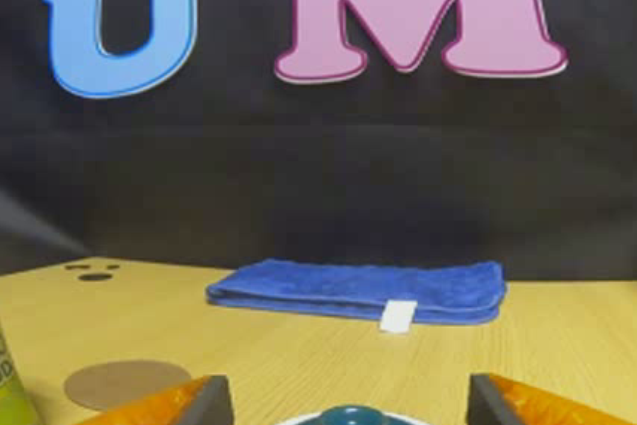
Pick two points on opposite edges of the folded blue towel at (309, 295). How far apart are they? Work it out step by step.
Real span: about 34.2 cm
Edge pixels: (206, 294), (503, 299)
Span in pixels = sqrt((503 - 206)^2 + (299 - 294)^2) = 297 px
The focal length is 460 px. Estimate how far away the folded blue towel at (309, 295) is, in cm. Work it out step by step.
Distance from the camera = focal length * real span / span in pixels = 460 * 34.2 / 297 = 53.0 cm
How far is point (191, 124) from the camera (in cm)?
59.1
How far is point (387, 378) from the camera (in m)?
0.332
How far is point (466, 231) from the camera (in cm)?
58.2
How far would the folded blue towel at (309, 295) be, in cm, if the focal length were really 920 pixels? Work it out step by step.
Distance from the camera = focal length * real span / span in pixels = 920 * 34.2 / 297 = 105.9 cm
